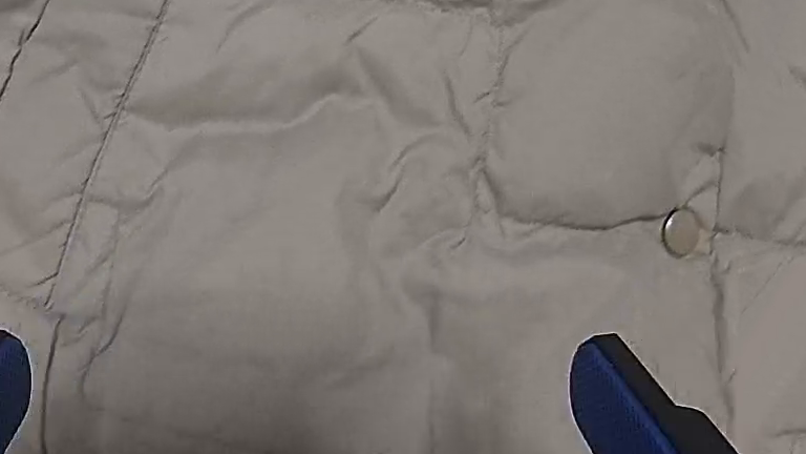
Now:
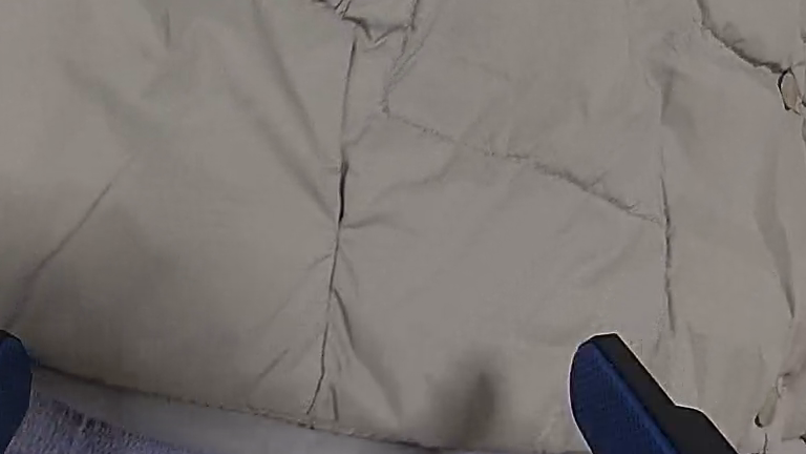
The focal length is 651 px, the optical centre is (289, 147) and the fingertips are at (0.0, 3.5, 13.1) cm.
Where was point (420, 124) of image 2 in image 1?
[105, 407]
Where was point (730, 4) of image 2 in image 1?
[536, 173]
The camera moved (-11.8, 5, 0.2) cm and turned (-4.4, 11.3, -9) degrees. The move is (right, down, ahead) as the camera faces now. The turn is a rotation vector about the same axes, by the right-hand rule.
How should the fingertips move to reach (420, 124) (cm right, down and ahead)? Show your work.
Same point in image 1: (105, 407)
Lens distortion: significant, but it mostly cancels in the depth
Corrected for the turn = (105, 407) rotated by (4.4, -11.3, 9) degrees = (-74, 326)
Parallax in x = -74 − 420 = -494 px
Pixels from centre = -74 − 289 = -363 px
Depth = (focal length × move right − pixels from centre × move ahead) / parallax = (651 × (-11.8) − (-363) × 0.2) / (-494) = (-7681.8 − (-72.6)) / (-494) = -7609.2 / (-494) = 15.4 cm
Right of the camera = (x − centre x) × depth / focal length = (420 − 289) × 15.4 / 651 = 3.1 cm
Down from the camera = (y − centre y) × depth / focal length = (124 − 147) × 15.4 / 651 = -0.5 cm
From the fingertips = (right, down, depth) − fingertips = (3.1, -0.5, 15.4) − (0.0, 3.5, 13.1) = (3.1, -4.0, 2.3) cm
Would closing now pinch that exact spot? no
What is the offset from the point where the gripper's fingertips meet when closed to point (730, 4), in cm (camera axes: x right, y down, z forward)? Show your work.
Same point in image 1: (536, 173)
Lens distortion: too large to triangulate
Depth ≈ 18.5 cm
Right of the camera ≈ 15.4 cm
Down from the camera ≈ -5.0 cm
From the fingertips = (right, down, depth) − fingertips = (15.4, -5.0, 18.5) − (0.0, 3.5, 13.1) = (15.4, -8.5, 5.4) cm
Would closing now pinch that exact spot? no
